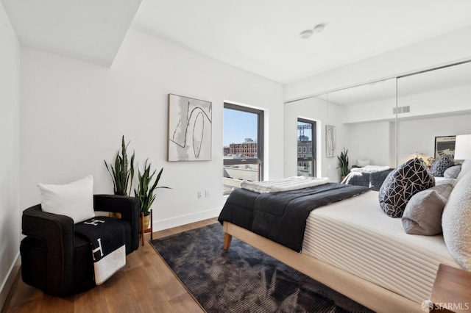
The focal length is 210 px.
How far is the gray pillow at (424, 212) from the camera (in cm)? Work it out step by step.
Edge pixels: (436, 184), (436, 235)
True size: about 28.4 cm
Apparent size = 235 - 184 = 51 px
Distance = focal length * true size / apparent size = 210 * 28.4 / 51 = 116.9 cm
